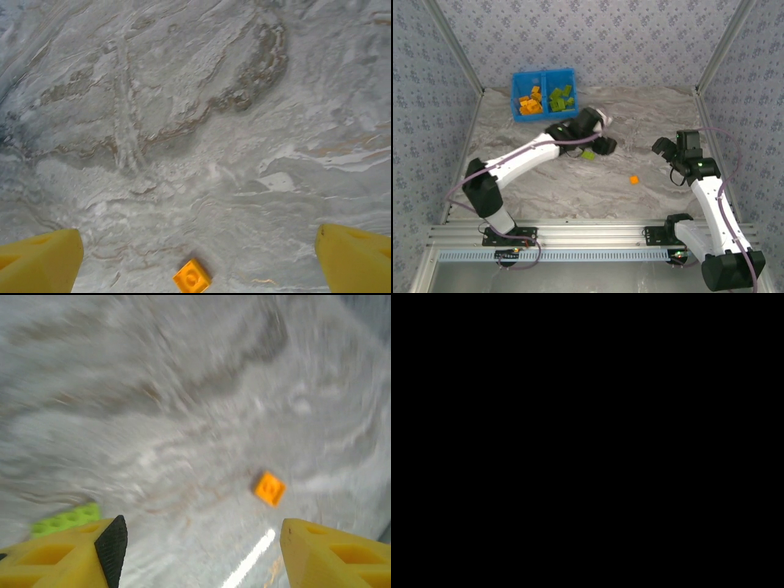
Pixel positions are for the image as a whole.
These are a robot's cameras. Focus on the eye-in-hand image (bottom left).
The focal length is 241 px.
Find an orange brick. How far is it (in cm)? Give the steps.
Location: (269, 487)
Opposite edges: (258, 480), (281, 497)
Apparent size = √((281 − 258)² + (497 − 480)²) = 29 px
Actual size ≈ 3.6 cm
Depth = focal length × actual size ÷ apparent size = 241 × 3.6 ÷ 29 = 29.9 cm
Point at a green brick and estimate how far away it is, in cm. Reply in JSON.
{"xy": [66, 518], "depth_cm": 24.1}
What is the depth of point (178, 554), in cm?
26.7
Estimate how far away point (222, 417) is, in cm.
32.2
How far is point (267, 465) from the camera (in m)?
0.319
